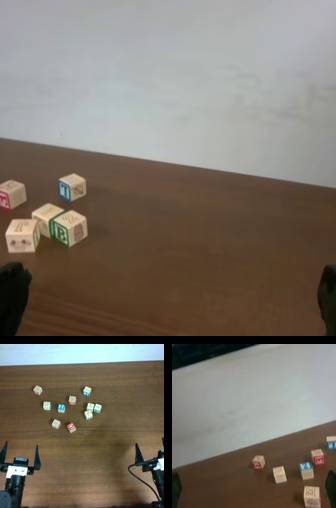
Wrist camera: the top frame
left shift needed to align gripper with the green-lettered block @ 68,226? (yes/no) Yes.
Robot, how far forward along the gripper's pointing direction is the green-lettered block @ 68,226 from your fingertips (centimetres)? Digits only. 23.9
